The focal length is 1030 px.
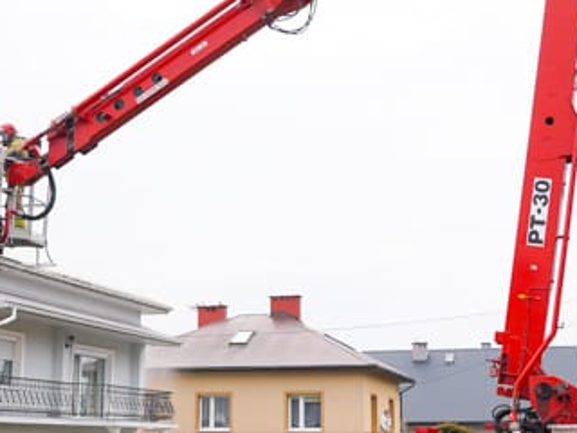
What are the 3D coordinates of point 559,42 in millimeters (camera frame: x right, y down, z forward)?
(3001, -1930, 11406)

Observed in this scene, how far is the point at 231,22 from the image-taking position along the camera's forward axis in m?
14.8

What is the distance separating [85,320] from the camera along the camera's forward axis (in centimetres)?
2458

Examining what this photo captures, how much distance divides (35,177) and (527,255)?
8.25m

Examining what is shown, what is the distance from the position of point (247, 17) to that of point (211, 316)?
2978cm

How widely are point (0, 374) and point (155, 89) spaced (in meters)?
11.0

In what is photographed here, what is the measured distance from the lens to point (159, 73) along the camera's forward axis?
1529cm

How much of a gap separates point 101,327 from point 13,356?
7.36 feet

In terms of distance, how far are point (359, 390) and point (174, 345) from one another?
10.2 metres

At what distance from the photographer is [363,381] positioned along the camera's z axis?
37457mm

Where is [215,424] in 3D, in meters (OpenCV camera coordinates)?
(-2.71, 7.69, 38.05)

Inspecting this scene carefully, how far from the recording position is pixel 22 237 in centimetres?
1618

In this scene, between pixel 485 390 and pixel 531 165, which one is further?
pixel 485 390

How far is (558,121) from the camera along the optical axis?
11201 millimetres

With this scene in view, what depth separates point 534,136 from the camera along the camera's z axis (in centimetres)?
1130

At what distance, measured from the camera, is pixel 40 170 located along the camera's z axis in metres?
15.9

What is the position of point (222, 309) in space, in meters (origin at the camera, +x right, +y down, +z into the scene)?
(-2.80, 3.92, 43.43)

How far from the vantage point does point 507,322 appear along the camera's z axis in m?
10.9

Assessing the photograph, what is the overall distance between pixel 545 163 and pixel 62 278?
16385mm
